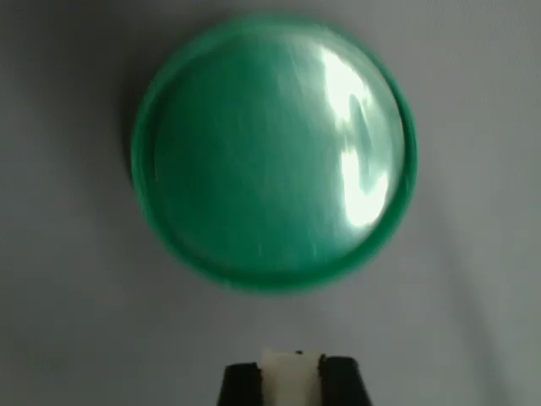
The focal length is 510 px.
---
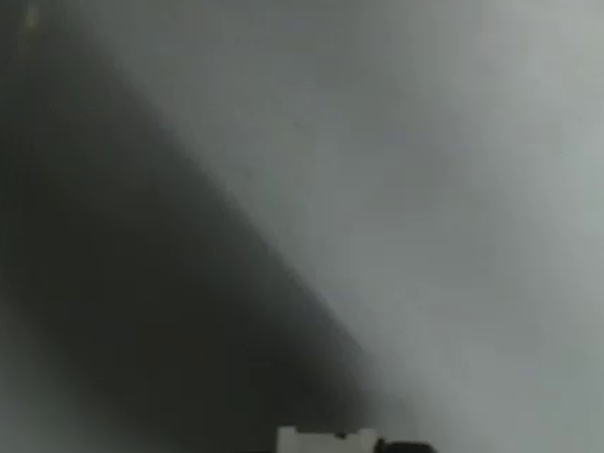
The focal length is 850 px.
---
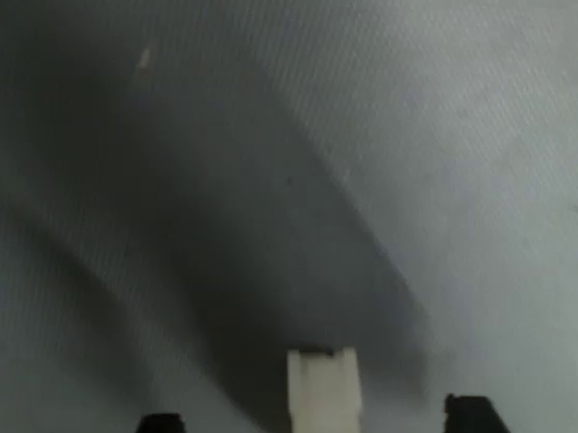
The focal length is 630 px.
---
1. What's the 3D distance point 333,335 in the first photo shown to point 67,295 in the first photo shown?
~9.9 centimetres.
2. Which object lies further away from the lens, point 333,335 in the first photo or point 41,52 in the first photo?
Point 333,335 in the first photo.
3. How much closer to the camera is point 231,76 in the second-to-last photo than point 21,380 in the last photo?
2.1 centimetres.
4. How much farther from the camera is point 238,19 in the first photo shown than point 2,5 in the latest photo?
6.5 centimetres.
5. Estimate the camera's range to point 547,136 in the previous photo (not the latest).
~9.8 centimetres.
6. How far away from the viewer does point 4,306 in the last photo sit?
~10.7 centimetres.
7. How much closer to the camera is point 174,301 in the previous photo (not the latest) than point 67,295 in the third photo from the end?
7.8 centimetres.
